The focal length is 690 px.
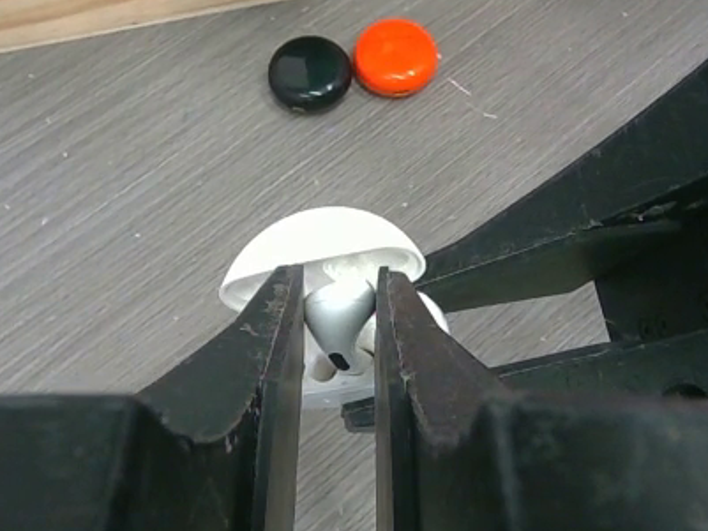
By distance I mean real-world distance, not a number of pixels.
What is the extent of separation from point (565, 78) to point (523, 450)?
41.0 centimetres

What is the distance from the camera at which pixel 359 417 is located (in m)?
0.17

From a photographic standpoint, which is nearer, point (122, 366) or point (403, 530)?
point (403, 530)

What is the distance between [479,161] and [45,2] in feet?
0.88

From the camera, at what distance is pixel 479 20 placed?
1.395 feet

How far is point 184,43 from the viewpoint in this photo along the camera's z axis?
0.42 meters

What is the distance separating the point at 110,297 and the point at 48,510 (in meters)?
0.35

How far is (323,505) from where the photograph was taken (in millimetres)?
330

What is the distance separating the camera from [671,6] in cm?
43.1

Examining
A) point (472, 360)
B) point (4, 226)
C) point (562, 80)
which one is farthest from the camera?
point (562, 80)

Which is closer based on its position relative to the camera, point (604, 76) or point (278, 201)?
point (278, 201)

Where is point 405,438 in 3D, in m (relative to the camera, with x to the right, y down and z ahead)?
(0.005, 0.017, 0.072)

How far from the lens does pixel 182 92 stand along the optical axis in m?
0.41

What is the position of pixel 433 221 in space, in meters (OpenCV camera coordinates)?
(0.043, -0.025, 0.378)

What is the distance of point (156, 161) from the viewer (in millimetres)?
390

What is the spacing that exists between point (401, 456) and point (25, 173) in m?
0.38

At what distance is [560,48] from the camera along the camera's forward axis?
41.9cm

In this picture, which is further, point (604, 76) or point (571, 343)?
point (604, 76)

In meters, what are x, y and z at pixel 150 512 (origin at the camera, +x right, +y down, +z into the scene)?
(-0.013, 0.015, 0.044)

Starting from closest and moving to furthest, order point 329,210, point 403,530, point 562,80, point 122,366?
point 403,530 < point 329,210 < point 122,366 < point 562,80

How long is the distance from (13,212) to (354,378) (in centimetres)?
29.1

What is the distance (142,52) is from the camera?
16.38 inches

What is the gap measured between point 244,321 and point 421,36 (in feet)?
1.07
